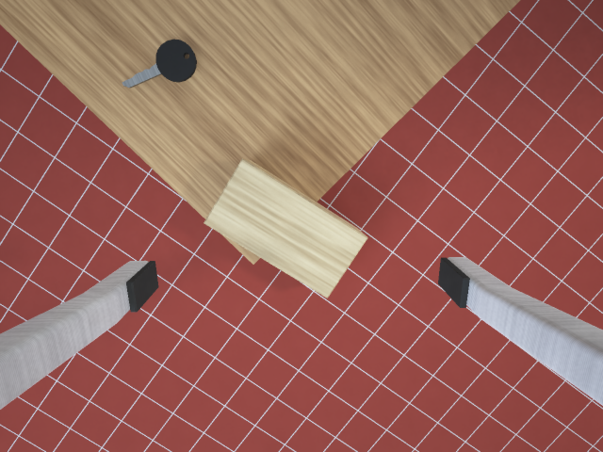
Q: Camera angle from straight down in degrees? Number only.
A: 9
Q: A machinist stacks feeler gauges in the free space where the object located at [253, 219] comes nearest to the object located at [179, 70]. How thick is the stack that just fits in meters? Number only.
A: 0.07
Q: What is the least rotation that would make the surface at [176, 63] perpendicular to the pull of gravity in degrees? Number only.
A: 0
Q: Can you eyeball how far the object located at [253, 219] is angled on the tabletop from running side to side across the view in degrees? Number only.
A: 32
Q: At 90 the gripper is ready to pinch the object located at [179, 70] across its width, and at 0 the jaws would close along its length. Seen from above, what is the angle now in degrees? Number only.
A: 40
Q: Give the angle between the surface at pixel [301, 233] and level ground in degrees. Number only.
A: 0
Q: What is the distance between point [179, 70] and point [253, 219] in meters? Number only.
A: 0.11
